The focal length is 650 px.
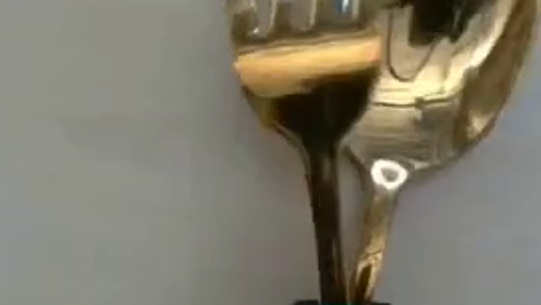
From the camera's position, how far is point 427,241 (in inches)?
4.76

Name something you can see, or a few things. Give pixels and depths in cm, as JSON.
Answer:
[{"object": "gold fork", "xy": [295, 3], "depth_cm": 11.2}]

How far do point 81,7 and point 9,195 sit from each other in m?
0.039

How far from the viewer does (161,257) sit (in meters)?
0.121

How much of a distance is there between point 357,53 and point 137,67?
0.145ft

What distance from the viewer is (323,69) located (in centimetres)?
11.0

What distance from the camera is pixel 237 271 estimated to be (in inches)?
4.72

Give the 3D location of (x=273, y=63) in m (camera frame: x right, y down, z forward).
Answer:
(0.000, -0.015, 0.111)

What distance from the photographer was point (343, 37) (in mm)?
110

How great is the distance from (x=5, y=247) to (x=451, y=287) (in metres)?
0.085

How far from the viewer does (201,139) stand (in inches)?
4.92

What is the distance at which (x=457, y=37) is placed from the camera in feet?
0.361

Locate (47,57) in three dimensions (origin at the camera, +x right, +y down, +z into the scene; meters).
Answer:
(-0.044, -0.018, 0.128)

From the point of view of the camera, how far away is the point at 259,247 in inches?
4.76
